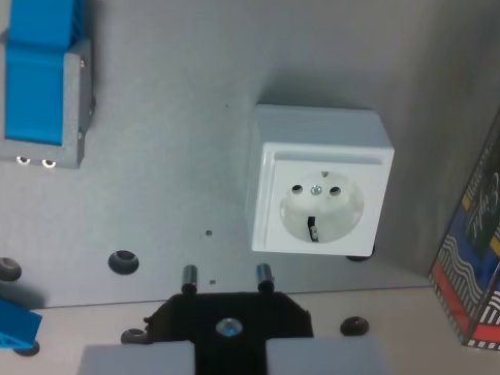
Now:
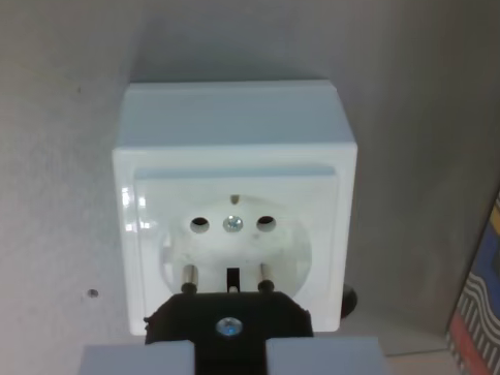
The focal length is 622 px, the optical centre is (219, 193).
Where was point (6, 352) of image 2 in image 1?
[146, 268]
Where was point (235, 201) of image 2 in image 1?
[325, 175]
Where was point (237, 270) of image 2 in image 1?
[314, 218]
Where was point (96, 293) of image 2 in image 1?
[211, 233]
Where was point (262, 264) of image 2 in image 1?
[329, 215]
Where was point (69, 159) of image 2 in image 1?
[212, 146]
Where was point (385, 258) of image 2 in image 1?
[396, 222]
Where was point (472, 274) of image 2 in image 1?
[449, 235]
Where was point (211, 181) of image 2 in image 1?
[315, 163]
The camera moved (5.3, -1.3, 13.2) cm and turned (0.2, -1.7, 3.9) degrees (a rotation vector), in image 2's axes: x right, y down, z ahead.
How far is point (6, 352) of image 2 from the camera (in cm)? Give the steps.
Match in image 1: (146, 268)
Lens distortion: small
Corrected for the turn = (146, 268) rotated by (-0.2, 1.7, -3.9) degrees = (170, 274)
Parallax in x = 170 − 6 = 164 px
Pixels from centre = 170 − 219 = -49 px
Depth = (focal length × move right − pixels from centre × move ahead) / parallax = (622 × 5.3 − (-49) × 13.2) / 164 = (3296.6 − (-646.8)) / 164 = 3943.4 / 164 = 24.0 cm
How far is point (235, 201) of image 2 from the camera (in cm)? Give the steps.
Match in image 1: (325, 175)
Lens distortion: small
Corrected for the turn = (325, 175) rotated by (-0.2, 1.7, -3.9) degrees = (343, 169)
Parallax in x = 343 − 235 = 108 px
Pixels from centre = 343 − 219 = 124 px
Depth = (focal length × move right − pixels from centre × move ahead) / parallax = (622 × 5.3 − 124 × 13.2) / 108 = (3296.6 − 1636.8) / 108 = 1659.8 / 108 = 15.4 cm
